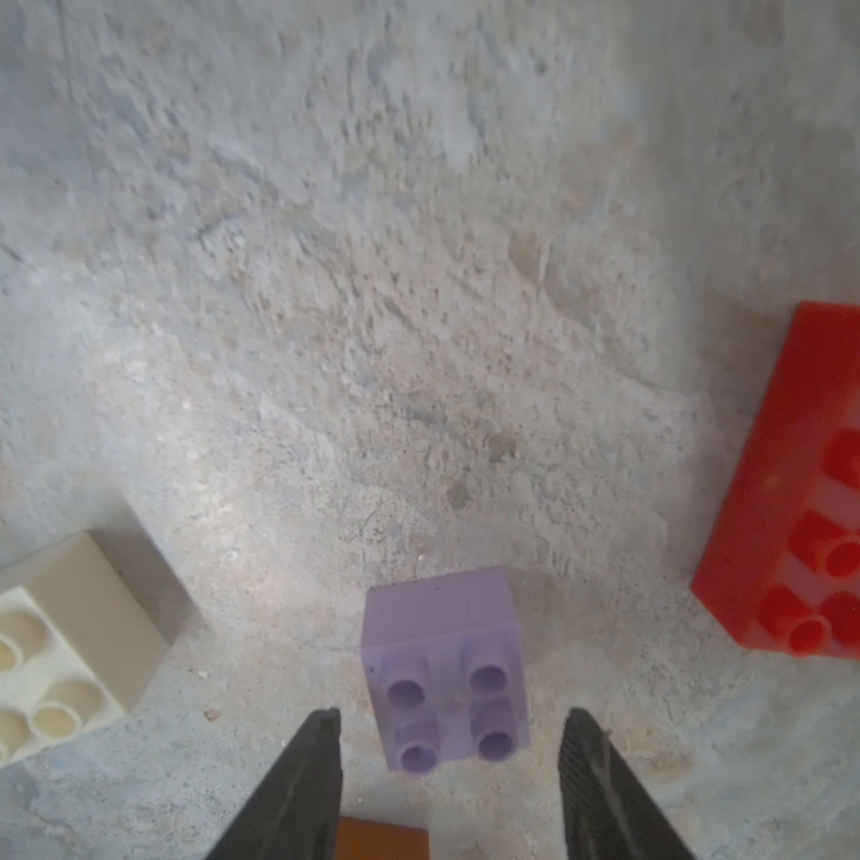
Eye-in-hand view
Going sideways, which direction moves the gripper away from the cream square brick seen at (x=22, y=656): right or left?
Right.
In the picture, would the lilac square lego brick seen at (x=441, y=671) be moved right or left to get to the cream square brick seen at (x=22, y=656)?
Left.
